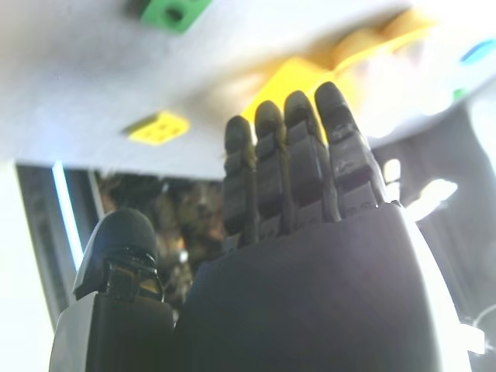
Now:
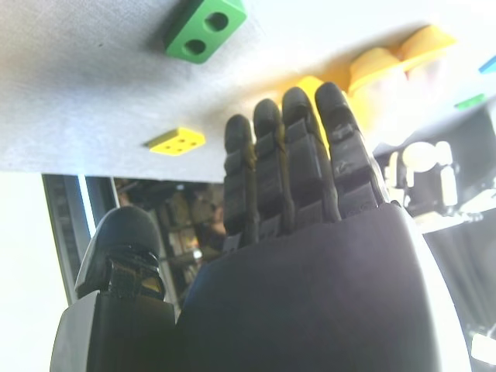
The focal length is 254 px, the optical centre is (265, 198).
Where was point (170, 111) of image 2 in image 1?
[150, 92]
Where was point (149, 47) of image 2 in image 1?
[124, 14]
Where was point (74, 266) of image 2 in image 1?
[52, 265]
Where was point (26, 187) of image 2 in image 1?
out of view
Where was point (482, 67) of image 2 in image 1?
[463, 57]
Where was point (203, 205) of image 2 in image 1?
[189, 206]
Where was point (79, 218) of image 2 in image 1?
[57, 215]
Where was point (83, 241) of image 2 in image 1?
[61, 239]
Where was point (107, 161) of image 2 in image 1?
[83, 149]
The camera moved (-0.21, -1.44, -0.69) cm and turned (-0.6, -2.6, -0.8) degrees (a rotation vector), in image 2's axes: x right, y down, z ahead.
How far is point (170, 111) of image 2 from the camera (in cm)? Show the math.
Same point in image 1: (150, 92)
Lens distortion: small
With the camera's turn undone = (150, 92) rotated by (0.6, 2.6, 0.8) degrees = (165, 89)
Disparity in y = 89 - 111 = -22 px
Pixels from centre = 89 - 198 = -109 px
Depth = (focal length * move down - pixels from centre * move ahead) / disparity = (254 * (-1.44) - (-109) * (-0.69)) / (-22) = (-365.76 - 75.21) / (-22) = -440.97 / (-22) = 20.0 cm
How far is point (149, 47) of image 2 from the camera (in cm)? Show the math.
Same point in image 1: (124, 14)
Lens distortion: small
With the camera's turn undone = (124, 14) rotated by (0.6, 2.6, 0.8) degrees = (140, 12)
Disparity in y = 12 - 47 = -35 px
Pixels from centre = 12 - 198 = -186 px
Depth = (focal length * move down - pixels from centre * move ahead) / disparity = (254 * (-1.44) - (-186) * (-0.69)) / (-35) = (-365.76 - 128.34) / (-35) = -494.1 / (-35) = 14.1 cm
